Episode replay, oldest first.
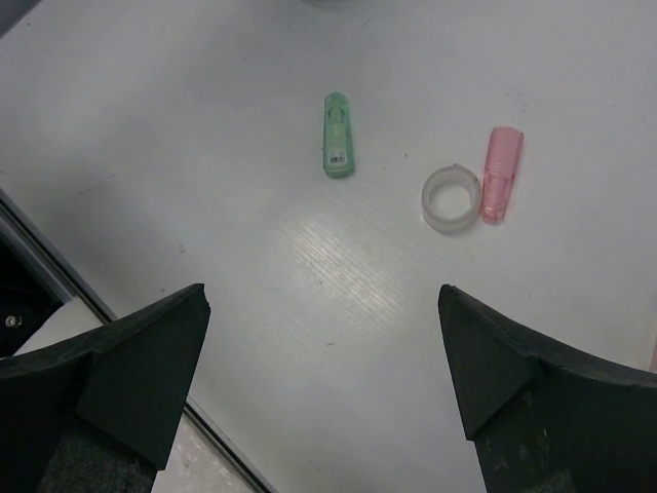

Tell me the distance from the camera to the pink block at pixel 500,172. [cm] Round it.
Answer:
33
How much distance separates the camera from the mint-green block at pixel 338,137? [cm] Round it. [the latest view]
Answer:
37
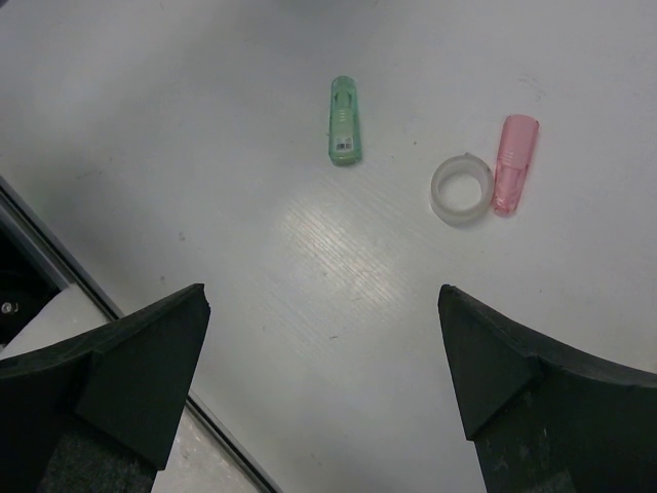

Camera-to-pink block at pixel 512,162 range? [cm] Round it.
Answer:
32
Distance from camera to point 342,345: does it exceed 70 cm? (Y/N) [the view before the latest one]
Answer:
N
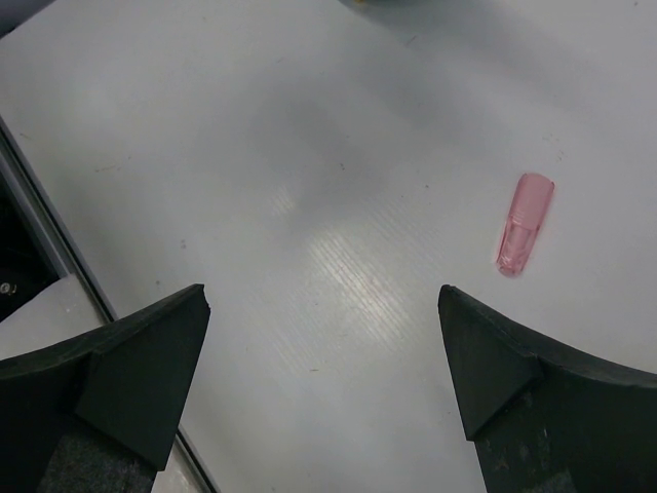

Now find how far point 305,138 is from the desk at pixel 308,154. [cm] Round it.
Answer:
2
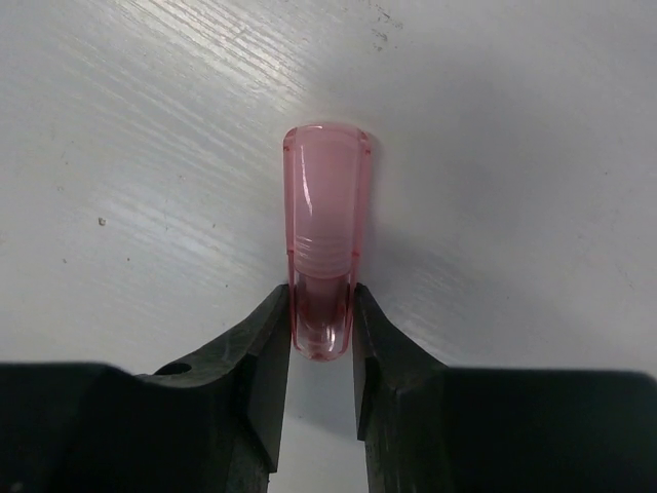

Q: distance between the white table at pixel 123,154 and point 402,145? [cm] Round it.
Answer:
9
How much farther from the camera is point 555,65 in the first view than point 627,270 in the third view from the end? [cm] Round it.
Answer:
7
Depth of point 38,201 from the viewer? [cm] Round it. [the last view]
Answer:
14
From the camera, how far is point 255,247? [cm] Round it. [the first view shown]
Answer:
36
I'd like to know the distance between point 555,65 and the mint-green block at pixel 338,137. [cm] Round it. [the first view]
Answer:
21
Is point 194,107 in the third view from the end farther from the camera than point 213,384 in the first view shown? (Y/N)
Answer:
Y
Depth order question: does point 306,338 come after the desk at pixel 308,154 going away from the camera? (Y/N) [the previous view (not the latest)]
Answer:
N
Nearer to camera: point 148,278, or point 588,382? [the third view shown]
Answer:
point 588,382
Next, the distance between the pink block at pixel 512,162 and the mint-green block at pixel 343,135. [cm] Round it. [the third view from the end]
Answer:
14
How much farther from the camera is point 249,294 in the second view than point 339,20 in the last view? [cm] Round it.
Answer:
22
